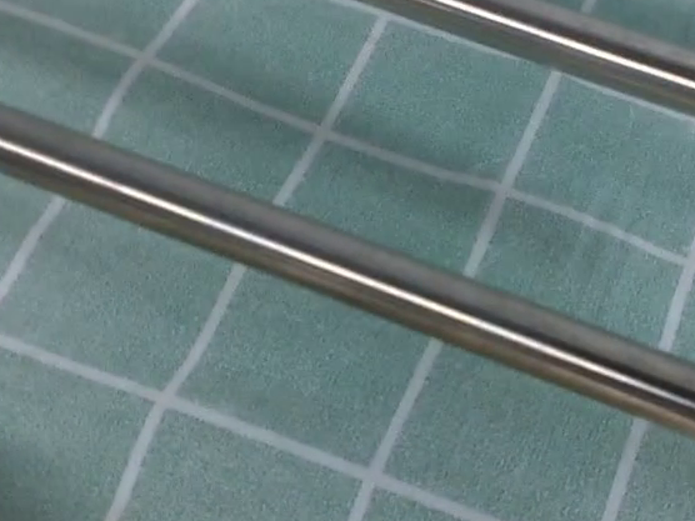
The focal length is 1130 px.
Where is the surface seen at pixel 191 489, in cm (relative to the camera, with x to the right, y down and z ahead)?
(-3.1, 4.6, 23.1)

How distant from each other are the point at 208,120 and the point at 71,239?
43 mm

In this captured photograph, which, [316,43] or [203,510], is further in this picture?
[316,43]

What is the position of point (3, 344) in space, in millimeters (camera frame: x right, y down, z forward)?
(-73, 18, 249)

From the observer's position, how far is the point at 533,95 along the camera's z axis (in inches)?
10.72

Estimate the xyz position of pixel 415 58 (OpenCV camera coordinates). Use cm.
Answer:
(1.7, -5.0, 27.9)

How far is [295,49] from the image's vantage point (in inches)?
11.16

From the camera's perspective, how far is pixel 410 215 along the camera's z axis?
261mm

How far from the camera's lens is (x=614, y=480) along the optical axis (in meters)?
0.230

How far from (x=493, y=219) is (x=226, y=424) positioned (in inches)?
3.00

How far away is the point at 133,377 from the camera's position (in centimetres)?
24.3

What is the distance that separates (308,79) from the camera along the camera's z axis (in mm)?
280

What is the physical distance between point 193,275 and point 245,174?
1.16 inches

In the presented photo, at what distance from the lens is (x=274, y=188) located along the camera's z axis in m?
0.267

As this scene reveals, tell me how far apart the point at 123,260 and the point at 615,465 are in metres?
0.117

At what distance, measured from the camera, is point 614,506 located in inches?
8.95

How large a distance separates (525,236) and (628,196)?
2.6 centimetres

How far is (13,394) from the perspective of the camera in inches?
9.58

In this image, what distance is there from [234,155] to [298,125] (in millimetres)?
17
